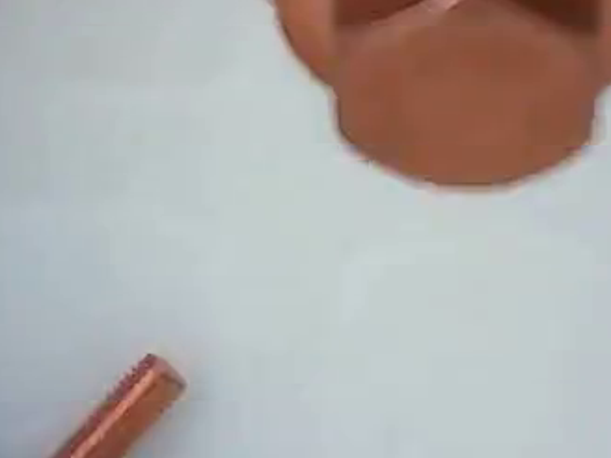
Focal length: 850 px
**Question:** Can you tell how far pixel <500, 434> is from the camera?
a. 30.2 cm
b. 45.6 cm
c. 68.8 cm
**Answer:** a

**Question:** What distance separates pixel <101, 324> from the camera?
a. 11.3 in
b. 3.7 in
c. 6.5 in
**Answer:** a

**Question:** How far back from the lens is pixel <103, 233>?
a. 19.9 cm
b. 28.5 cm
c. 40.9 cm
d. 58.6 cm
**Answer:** b

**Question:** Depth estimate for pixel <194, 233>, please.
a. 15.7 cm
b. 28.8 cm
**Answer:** b

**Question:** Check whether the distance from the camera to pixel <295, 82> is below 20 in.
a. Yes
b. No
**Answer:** a

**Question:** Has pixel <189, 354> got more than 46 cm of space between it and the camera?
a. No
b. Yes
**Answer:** a

